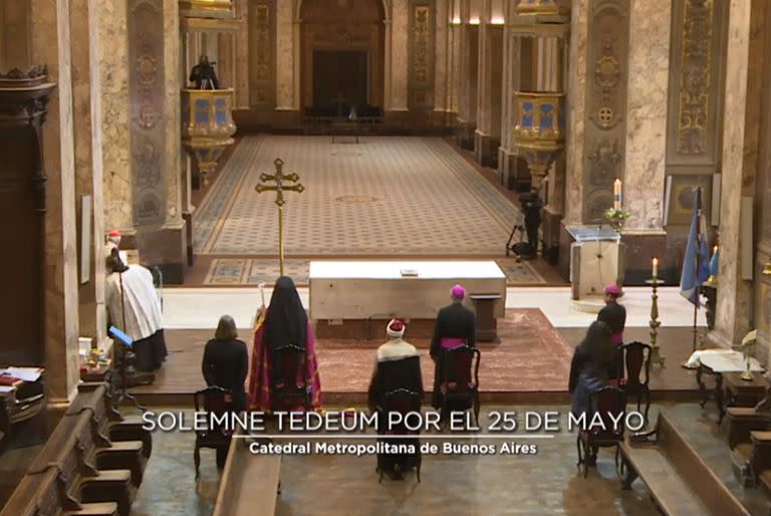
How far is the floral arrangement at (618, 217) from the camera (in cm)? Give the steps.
Edge pixels: (603, 212), (625, 224)
Actual size ≈ 27.7 cm
Size in pixels = sqrt((625 - 603)^2 + (224 - 212)^2) = 25 px
Focal length ≈ 1320 px
Distance = focal length * actual size / size in pixels = 1320 * 27.7 / 25 = 1462.6 cm
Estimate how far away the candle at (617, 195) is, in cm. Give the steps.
Edge pixels: (617, 178), (618, 209)
Actual size ≈ 35.2 cm
Size in pixels = sqrt((618 - 617)^2 + (209 - 178)^2) = 31 px
Distance = focal length * actual size / size in pixels = 1320 * 35.2 / 31 = 1498.8 cm
